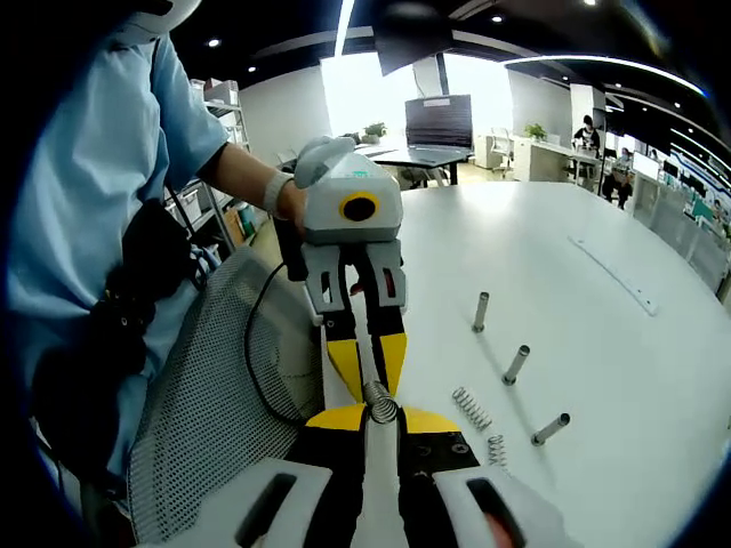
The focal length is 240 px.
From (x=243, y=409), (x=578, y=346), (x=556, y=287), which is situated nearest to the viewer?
(x=243, y=409)

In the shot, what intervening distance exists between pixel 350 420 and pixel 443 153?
959mm

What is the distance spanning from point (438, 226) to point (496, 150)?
13.261ft

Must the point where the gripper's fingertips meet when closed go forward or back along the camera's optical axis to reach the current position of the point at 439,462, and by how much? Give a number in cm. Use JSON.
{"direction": "back", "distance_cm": 6.4}

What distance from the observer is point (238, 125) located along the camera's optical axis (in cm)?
238.5

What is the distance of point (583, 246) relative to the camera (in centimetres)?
40.5

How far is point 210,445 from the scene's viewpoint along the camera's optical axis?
0.452 ft

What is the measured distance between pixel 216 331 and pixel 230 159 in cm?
22.9

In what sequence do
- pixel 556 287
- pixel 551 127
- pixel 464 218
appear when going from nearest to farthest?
pixel 556 287, pixel 464 218, pixel 551 127

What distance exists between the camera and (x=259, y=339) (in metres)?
0.27

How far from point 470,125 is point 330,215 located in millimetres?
853

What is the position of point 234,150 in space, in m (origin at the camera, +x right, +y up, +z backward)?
(-0.199, 0.197, -0.253)

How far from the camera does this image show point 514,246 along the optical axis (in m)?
0.43

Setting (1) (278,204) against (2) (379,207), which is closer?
(2) (379,207)

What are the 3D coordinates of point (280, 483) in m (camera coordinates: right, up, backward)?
(-0.026, -0.053, -0.047)

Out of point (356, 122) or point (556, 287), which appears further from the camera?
point (356, 122)

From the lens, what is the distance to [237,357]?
0.22m

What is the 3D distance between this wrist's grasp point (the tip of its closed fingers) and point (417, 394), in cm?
13.2

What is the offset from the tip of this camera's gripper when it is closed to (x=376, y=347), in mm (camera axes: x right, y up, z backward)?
(-4, 20, -47)

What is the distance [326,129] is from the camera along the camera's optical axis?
3.39 metres

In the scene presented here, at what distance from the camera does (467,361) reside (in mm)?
262

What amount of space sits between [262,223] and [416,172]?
84.52 inches

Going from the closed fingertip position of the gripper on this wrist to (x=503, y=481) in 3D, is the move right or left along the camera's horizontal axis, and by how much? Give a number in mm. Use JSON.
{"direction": "right", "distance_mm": 32}

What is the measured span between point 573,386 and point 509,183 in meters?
0.84

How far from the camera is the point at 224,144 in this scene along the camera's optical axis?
0.808 feet

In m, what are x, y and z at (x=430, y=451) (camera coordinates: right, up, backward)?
(0.019, -0.056, -0.069)

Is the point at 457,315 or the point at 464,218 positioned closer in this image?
the point at 457,315
